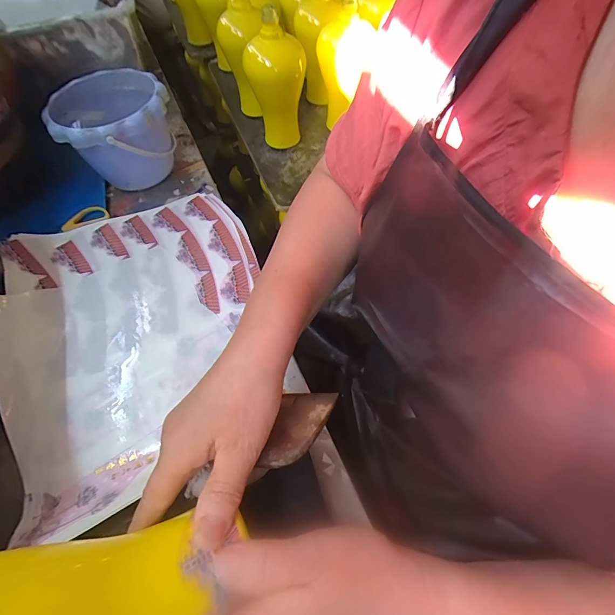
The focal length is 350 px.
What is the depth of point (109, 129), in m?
0.453
